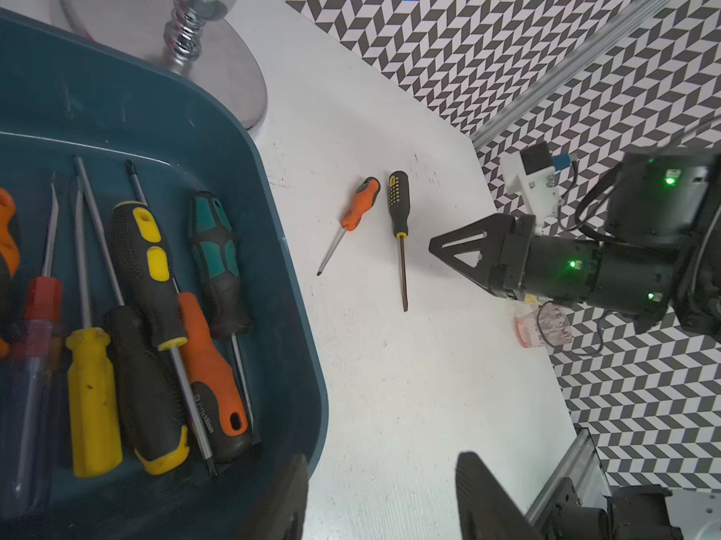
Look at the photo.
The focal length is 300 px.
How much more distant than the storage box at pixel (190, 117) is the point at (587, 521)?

Close to 16.6cm.

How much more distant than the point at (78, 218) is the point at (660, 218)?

Close to 3.0cm.

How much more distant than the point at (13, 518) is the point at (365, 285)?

Close to 22.6cm.

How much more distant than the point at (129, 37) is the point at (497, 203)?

Close to 57.8cm.

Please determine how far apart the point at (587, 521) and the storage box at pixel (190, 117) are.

I get 60.8cm.

